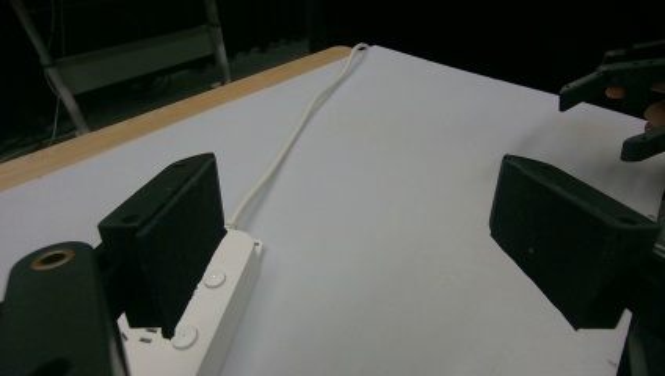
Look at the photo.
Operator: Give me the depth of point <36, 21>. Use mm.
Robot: approximately 1364 mm
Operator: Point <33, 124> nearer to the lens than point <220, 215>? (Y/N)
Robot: N
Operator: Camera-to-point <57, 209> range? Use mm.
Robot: approximately 335 mm
